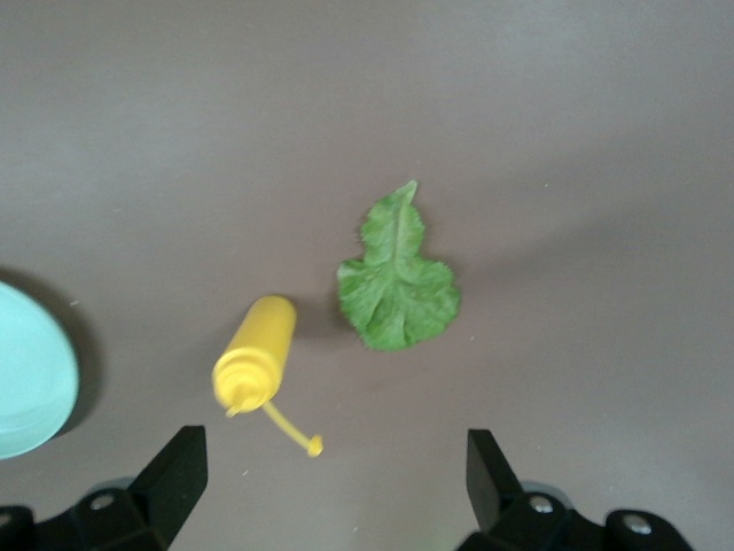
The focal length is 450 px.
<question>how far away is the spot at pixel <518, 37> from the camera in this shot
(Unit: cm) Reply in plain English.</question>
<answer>In camera coordinates, the spot at pixel <518, 37> has a depth of 39.7 cm.</answer>
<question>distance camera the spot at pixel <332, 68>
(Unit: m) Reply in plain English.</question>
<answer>In camera coordinates, the spot at pixel <332, 68> has a depth of 0.393 m.</answer>
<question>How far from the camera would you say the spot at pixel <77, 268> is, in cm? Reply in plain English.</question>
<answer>The spot at pixel <77, 268> sits 42.6 cm from the camera.</answer>
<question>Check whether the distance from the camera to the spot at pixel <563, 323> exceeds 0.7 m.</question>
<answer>No.</answer>
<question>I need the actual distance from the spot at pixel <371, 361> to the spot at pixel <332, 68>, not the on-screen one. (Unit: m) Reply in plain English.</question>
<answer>Taking depth into account, the spot at pixel <371, 361> and the spot at pixel <332, 68> are 0.289 m apart.</answer>
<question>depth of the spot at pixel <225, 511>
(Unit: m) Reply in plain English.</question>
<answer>The depth of the spot at pixel <225, 511> is 0.514 m.</answer>
